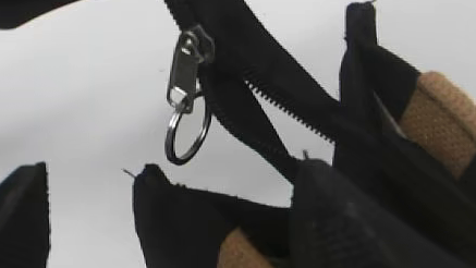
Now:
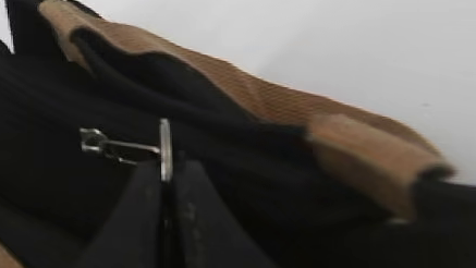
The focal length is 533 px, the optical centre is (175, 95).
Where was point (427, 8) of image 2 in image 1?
out of view
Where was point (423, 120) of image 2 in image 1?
out of view
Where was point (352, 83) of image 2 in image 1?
out of view
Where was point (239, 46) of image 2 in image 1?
hidden
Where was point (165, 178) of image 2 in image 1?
on the gripper
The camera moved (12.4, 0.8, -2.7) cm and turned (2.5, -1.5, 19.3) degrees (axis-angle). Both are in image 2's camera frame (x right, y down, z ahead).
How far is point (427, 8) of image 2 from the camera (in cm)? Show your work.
In image 1: out of view, so can't triangulate
Depth by eye ~ 34.1 cm
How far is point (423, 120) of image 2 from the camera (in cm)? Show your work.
In image 1: out of view, so can't triangulate
Depth by eye ~ 30.9 cm
